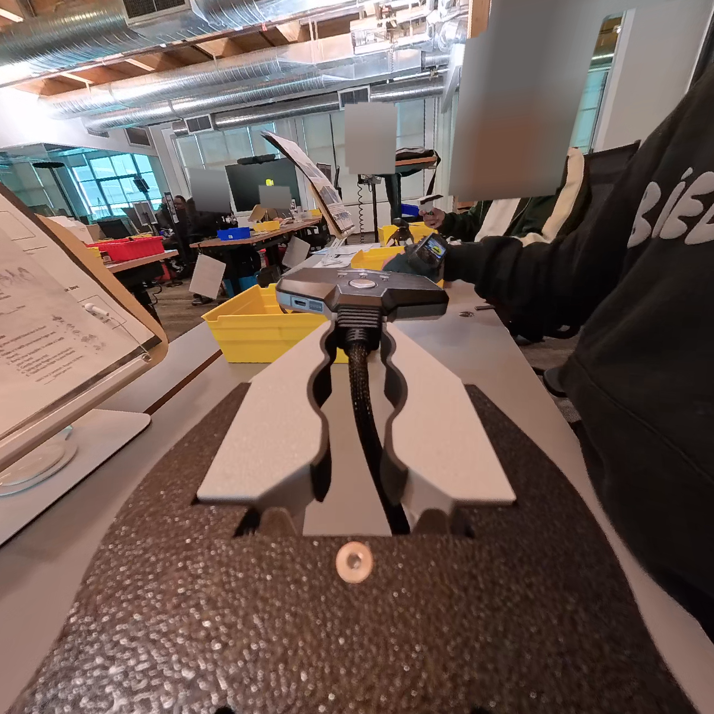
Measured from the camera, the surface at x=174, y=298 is 4.00 metres away.
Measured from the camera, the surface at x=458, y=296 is 0.81 metres away.
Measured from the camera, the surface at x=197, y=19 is 2.79 metres away.
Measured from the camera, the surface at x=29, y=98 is 4.95 metres away.
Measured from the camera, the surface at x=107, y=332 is 0.38 metres away.
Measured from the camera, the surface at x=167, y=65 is 4.78 metres away.
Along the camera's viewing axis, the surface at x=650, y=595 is 0.21 metres out.
